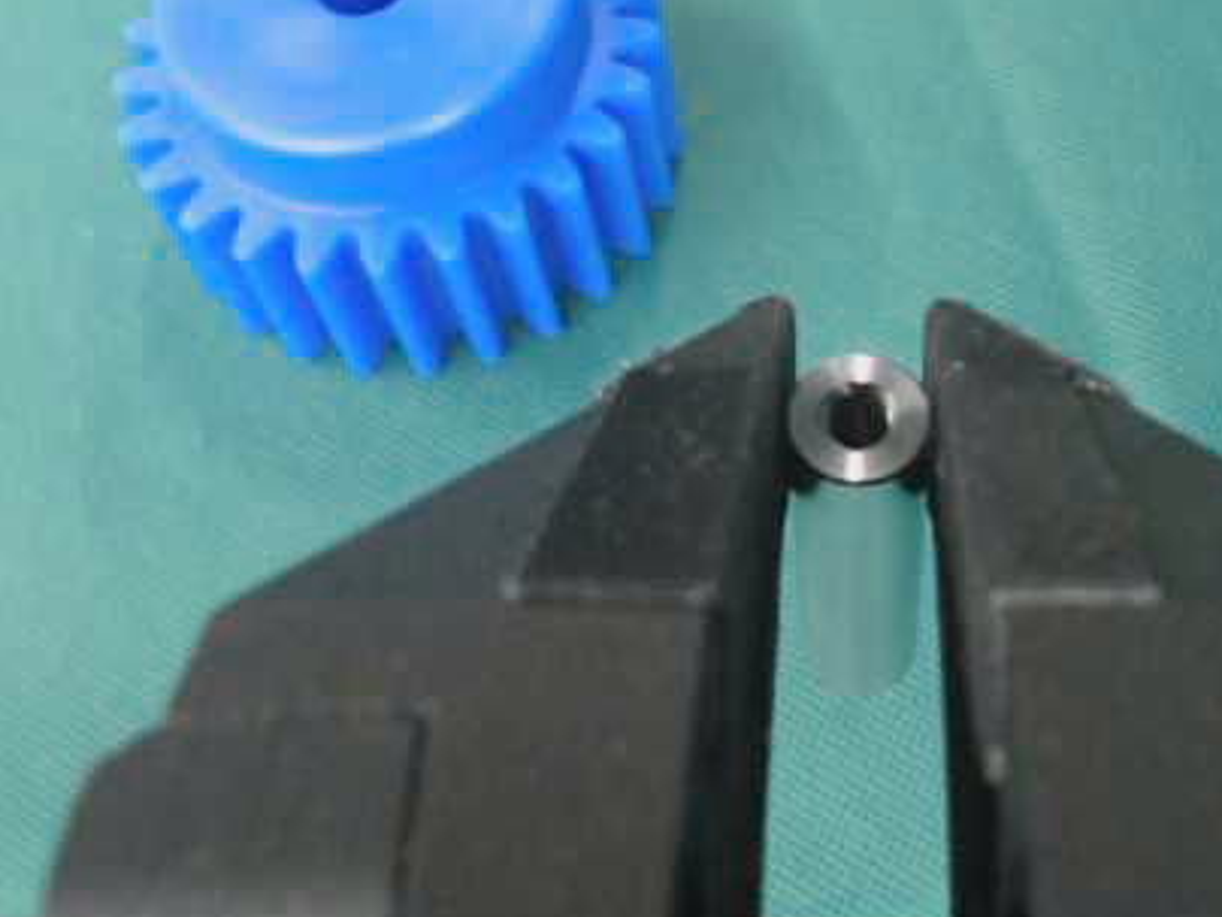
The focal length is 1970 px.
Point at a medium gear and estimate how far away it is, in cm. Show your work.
Pixel: (388, 95)
Edge pixels: (123, 125), (672, 77)
Size in the image = √((672 - 123)² + (125 - 77)²) = 551 px
True size ≈ 7.7 cm
Depth = focal length · true size / size in the image = 1970 · 7.7 / 551 = 27.5 cm
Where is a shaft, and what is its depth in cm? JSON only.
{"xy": [857, 419], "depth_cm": 14.6}
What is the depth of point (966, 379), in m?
0.130
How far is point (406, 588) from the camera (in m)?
0.096
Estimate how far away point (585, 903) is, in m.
0.079
